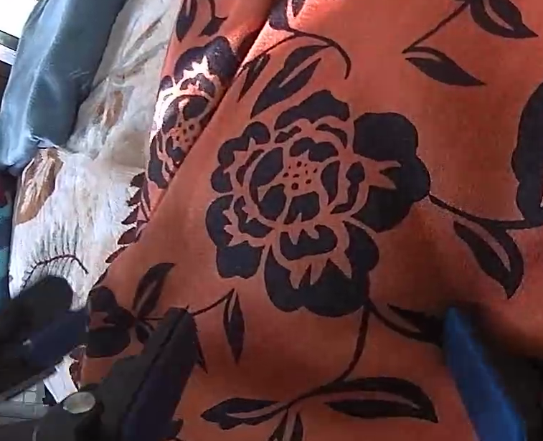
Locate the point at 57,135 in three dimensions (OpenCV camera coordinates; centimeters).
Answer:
(-23.1, -8.7, 42.9)

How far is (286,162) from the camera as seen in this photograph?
138mm

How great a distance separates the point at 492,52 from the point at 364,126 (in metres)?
0.042

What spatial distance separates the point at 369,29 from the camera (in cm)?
12.8

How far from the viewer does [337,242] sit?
0.119 metres

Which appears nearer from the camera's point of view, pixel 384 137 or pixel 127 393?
pixel 127 393

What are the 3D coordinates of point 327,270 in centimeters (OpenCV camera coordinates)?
(1.5, 1.4, 12.0)

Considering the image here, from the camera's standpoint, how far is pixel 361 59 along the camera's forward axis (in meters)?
0.127

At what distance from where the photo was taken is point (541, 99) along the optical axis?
8.8cm

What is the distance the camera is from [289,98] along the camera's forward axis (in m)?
0.144

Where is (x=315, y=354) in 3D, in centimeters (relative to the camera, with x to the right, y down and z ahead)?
(1.2, 3.8, 12.0)

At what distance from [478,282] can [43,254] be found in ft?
1.414

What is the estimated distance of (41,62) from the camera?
442mm

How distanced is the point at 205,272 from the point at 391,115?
8.2 cm

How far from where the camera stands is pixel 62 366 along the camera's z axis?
1.123 ft

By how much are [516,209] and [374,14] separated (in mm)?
79

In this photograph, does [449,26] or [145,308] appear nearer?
[449,26]

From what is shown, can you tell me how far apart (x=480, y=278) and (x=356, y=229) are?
3.6 centimetres

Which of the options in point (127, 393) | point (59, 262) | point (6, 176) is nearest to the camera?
point (127, 393)

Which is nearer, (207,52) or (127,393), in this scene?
(127,393)

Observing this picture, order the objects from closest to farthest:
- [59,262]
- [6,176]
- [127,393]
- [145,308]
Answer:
1. [127,393]
2. [145,308]
3. [59,262]
4. [6,176]

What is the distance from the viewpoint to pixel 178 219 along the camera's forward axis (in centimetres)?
16.6

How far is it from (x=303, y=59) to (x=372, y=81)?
0.033 meters
